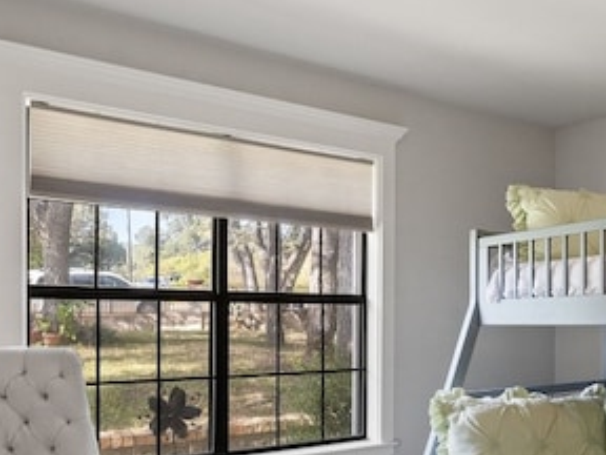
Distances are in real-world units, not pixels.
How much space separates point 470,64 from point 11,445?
2.46 m

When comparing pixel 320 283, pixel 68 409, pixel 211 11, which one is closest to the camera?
pixel 68 409

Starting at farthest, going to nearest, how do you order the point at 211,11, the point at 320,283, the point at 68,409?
the point at 320,283 > the point at 211,11 > the point at 68,409

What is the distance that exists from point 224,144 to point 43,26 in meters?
0.78

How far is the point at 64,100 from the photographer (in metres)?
2.83

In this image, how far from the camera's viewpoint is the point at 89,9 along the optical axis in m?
2.94

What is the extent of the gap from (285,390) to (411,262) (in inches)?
36.8

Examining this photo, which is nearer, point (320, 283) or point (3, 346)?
point (3, 346)

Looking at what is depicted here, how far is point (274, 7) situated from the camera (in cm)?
280

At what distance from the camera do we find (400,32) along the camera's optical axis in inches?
116

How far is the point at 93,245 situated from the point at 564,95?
2444 millimetres

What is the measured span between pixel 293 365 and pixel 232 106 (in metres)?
1.23

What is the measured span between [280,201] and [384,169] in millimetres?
592

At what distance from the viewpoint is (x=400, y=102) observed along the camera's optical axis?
3588 millimetres

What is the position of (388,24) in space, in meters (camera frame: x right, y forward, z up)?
(0.36, 2.87, 0.81)

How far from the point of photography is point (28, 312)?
281 cm

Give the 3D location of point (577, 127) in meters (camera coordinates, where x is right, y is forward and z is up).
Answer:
(1.65, 3.98, 0.60)

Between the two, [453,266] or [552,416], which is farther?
[453,266]

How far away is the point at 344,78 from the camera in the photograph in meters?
3.44

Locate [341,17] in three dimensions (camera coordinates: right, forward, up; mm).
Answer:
(174, 2847, 814)

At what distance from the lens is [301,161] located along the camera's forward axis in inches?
130

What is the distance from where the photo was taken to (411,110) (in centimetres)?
361

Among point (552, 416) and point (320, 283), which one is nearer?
point (552, 416)
